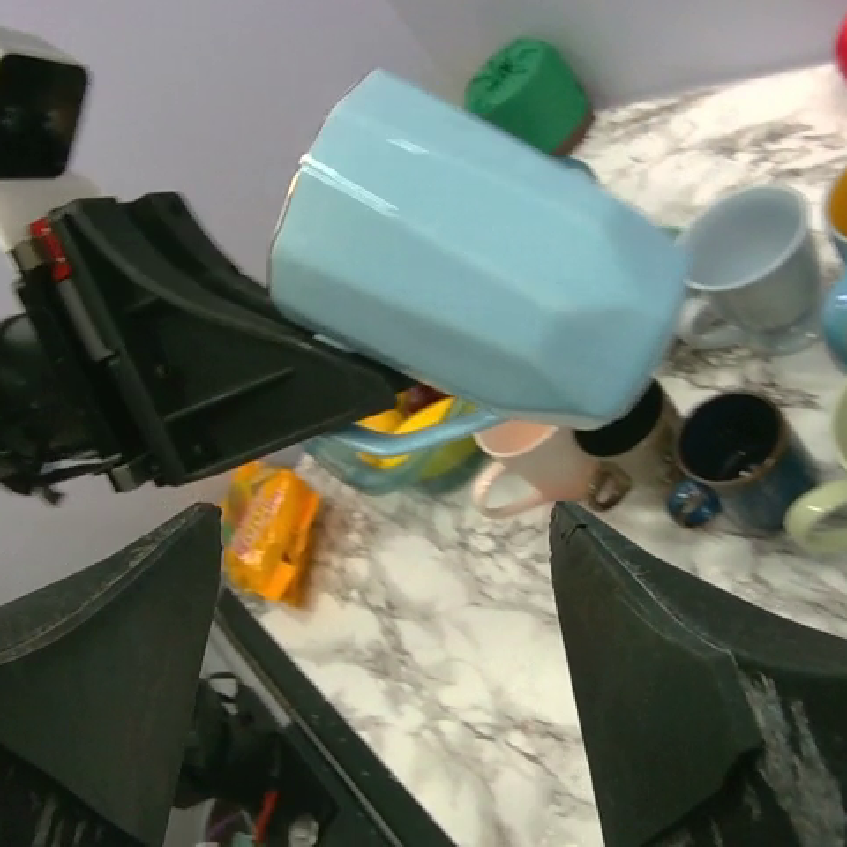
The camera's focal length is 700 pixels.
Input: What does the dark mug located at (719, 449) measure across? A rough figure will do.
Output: about 8cm
